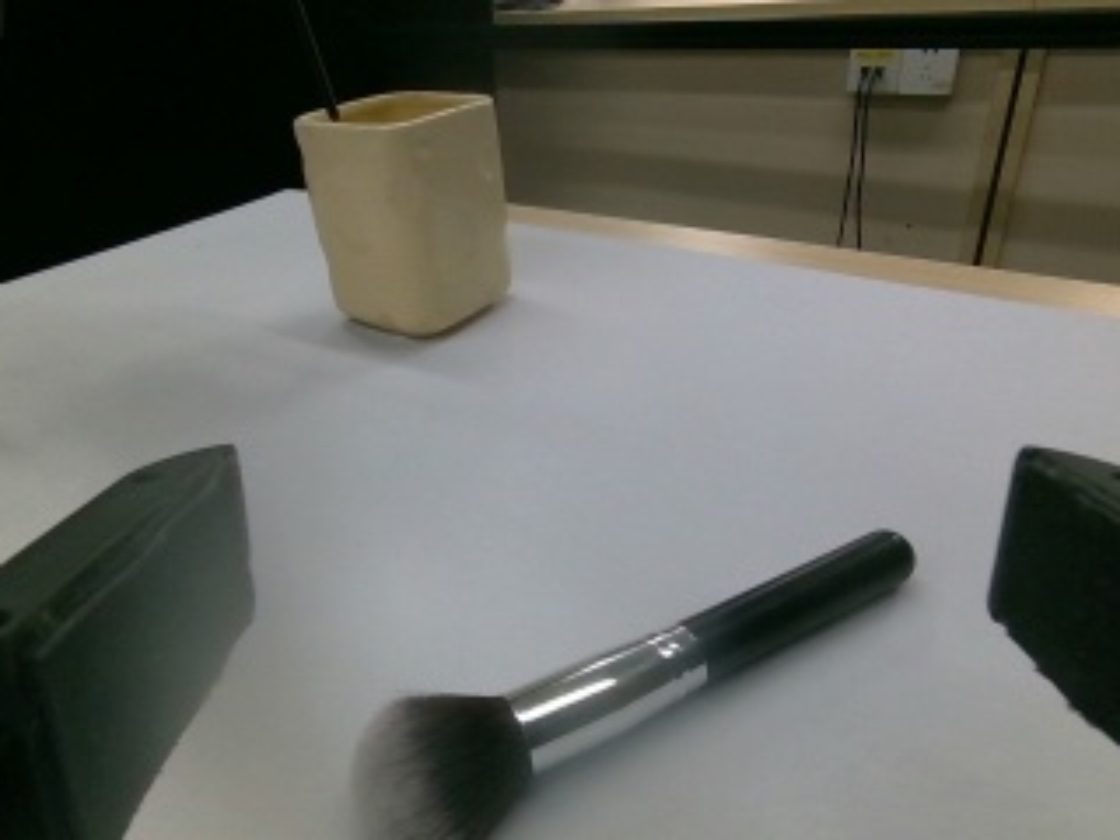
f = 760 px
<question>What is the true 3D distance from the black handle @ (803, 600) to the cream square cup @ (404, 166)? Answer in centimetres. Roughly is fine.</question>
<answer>26cm</answer>
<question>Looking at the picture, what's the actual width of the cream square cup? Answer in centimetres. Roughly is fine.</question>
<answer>10cm</answer>
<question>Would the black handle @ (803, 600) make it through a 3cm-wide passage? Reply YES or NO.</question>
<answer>YES</answer>
